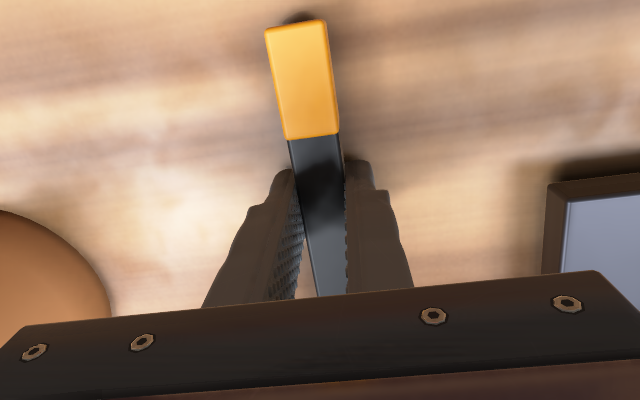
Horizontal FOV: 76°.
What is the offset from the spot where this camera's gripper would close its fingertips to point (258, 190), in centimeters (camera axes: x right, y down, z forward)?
(-3.1, 0.1, 0.2)

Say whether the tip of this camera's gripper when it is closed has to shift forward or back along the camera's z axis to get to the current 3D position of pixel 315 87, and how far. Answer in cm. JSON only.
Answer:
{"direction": "back", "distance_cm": 4.1}

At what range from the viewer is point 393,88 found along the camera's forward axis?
0.545 feet

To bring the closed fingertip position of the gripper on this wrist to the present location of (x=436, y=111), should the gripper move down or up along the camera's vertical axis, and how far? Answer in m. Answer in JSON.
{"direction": "up", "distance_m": 0.032}

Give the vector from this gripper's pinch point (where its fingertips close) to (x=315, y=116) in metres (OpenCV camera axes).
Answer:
(-0.004, -0.026, -0.036)

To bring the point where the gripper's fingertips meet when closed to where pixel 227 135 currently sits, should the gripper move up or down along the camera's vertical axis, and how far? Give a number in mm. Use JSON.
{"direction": "up", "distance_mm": 23}

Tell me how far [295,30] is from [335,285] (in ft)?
0.345

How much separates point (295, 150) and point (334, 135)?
0.016 metres

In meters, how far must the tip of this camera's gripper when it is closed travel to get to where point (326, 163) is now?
0.030

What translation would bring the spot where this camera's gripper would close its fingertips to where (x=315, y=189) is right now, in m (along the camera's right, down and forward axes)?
(-0.004, 0.001, -0.024)

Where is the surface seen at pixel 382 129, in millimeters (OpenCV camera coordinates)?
(26, -30, 173)

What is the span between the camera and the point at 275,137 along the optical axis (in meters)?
0.177

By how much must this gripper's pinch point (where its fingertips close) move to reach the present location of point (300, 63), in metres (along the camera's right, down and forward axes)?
(-0.009, -0.042, -0.044)

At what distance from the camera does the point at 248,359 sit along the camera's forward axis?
64mm

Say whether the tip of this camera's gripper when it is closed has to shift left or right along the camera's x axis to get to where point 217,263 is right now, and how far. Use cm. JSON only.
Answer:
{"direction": "left", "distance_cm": 5.4}

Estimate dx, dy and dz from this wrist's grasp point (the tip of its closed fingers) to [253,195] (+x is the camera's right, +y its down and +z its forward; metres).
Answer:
(-0.033, 0.003, 0.003)

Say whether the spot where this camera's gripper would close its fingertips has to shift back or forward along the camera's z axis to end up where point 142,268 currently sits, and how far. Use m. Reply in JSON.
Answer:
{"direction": "forward", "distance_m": 0.023}

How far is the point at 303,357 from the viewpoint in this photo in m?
0.063

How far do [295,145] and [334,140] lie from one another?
15mm

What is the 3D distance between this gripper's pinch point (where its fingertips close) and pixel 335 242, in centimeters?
2.7
